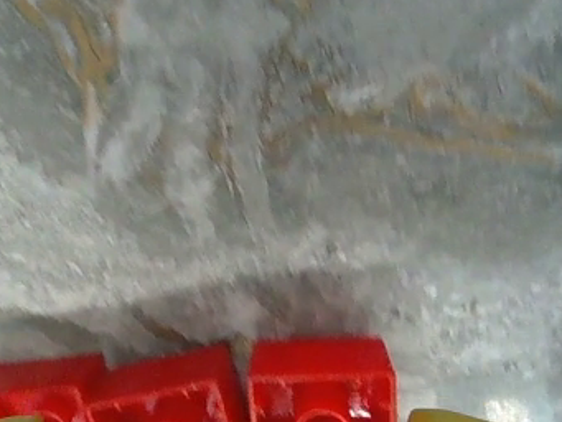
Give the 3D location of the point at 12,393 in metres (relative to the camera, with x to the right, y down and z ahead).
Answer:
(-0.064, 0.043, 0.148)

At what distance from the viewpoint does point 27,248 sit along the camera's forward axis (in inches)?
6.26

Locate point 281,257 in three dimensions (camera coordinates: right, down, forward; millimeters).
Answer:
(0, 11, 159)

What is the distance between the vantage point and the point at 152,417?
149mm

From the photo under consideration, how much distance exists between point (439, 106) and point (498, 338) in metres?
0.059

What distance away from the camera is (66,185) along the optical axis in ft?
0.511

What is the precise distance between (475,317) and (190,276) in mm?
70

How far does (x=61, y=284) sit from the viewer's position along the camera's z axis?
161mm

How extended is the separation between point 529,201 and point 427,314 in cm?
3.6

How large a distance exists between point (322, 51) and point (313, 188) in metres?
0.032

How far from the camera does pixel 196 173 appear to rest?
15.5cm

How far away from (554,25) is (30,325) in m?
0.145

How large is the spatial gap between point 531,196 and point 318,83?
0.184 ft

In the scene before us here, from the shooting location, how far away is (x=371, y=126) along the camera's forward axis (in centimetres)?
15.2

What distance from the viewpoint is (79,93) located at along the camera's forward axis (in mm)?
151

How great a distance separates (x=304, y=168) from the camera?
0.506 ft

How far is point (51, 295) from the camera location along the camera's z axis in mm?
162

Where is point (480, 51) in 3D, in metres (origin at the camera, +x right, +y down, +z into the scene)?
(0.045, -0.036, 0.149)
